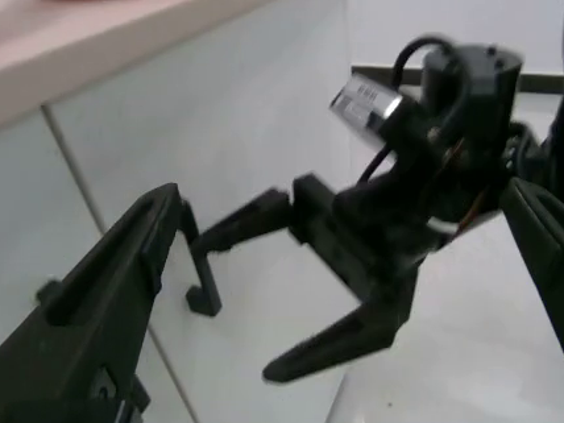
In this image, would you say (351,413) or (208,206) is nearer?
(208,206)

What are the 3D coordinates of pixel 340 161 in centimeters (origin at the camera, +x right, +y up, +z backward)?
(8.3, 7.0, -60.6)

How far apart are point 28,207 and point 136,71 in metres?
0.10

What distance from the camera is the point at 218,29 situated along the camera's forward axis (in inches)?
13.04

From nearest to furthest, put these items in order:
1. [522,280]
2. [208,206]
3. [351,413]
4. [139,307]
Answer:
1. [139,307]
2. [208,206]
3. [351,413]
4. [522,280]

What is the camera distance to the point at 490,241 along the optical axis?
1139 millimetres

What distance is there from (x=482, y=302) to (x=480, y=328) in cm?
7.8

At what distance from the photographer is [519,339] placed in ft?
2.99

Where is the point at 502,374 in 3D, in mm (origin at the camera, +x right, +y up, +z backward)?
(458, -340, -852)

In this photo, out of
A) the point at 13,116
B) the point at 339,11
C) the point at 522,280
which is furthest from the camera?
the point at 522,280

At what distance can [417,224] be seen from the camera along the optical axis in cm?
26.2

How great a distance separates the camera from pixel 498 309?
97.5 centimetres

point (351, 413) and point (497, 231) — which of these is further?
point (497, 231)

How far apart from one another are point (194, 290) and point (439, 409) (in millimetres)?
688

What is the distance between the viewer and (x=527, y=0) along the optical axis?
1.75 meters

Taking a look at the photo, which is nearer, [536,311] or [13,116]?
[13,116]

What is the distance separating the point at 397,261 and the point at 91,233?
0.18m

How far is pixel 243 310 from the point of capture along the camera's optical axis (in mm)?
421

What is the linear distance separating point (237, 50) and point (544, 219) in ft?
1.00

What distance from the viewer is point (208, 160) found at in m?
0.34

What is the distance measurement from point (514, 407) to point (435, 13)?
1741 mm

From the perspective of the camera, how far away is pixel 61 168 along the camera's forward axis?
23.2 cm

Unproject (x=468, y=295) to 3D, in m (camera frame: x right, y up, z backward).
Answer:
(0.452, -0.205, -1.008)
